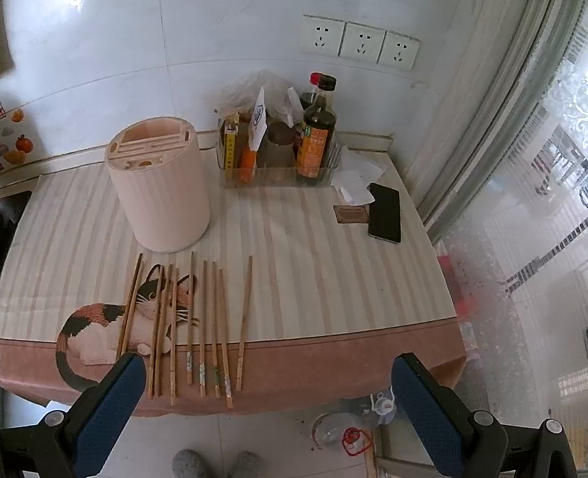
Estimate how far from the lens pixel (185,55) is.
It's 482 mm away.
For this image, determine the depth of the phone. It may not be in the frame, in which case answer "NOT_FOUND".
It's 635 mm away.
